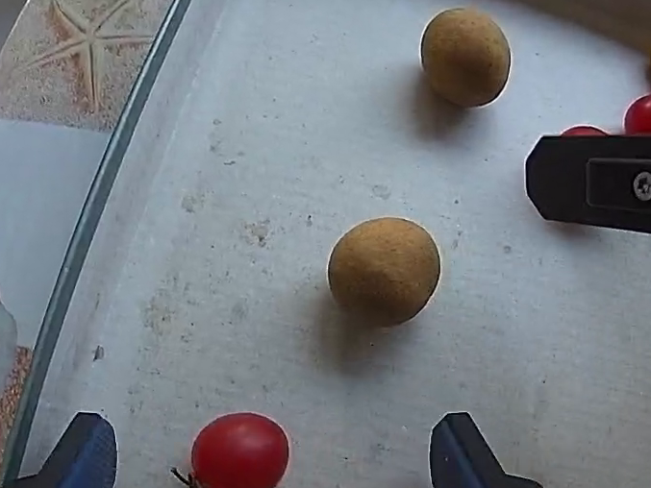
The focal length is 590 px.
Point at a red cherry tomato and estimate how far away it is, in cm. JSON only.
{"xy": [240, 458], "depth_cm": 11.7}
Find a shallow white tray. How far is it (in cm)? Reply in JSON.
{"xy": [556, 410], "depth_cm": 13.8}
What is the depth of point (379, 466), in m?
0.13
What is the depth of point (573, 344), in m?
0.14
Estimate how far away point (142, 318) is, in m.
0.14
